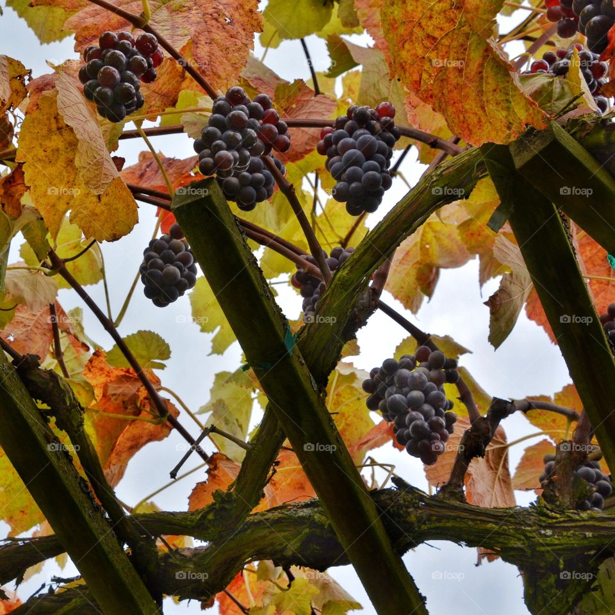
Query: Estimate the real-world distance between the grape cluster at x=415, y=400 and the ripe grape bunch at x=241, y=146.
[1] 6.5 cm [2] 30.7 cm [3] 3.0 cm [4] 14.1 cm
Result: 2
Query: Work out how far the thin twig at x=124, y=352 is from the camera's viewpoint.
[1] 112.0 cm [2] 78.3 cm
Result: 1
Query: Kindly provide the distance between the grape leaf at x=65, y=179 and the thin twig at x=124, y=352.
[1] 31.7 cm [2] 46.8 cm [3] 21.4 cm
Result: 3
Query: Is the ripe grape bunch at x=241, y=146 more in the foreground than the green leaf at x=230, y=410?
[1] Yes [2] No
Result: 1
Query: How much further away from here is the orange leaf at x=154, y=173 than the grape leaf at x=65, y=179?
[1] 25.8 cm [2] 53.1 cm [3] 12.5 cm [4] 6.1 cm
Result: 1
